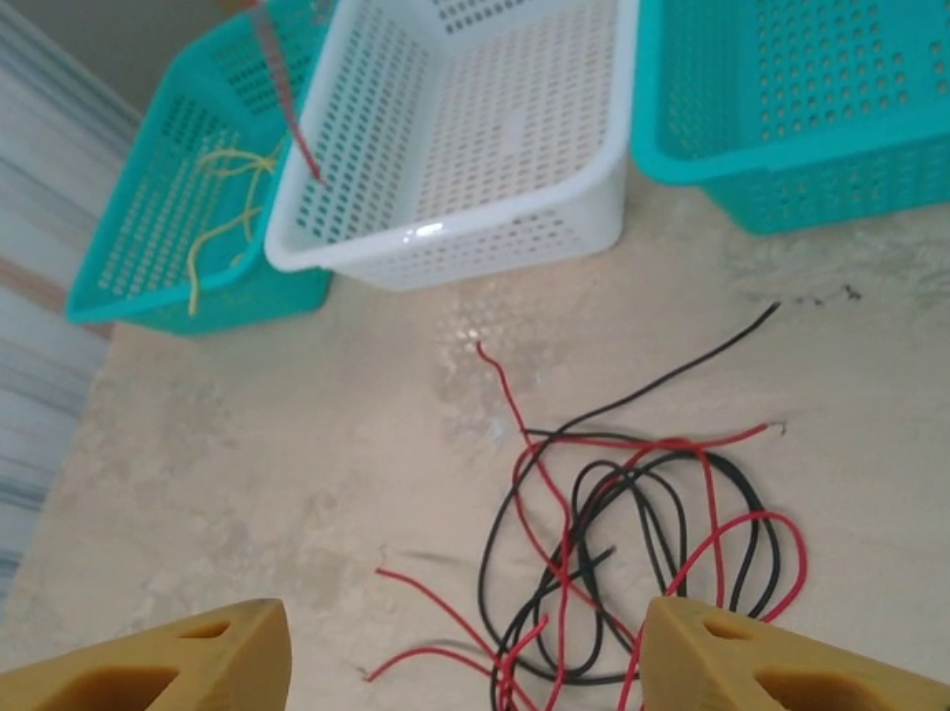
Moving forward 60 centimetres along where it's aimed, does the hand stay short of the teal basket at pixel (809, 111)? Return a boolean.
Answer: false
How far laterally do the gripper fingers have to travel to be aligned with the teal basket at pixel (809, 111) in centimetres? Answer in a sentence.
Answer: To be in line with the teal basket at pixel (809, 111), the fingertips should slide 20.9 centimetres right.
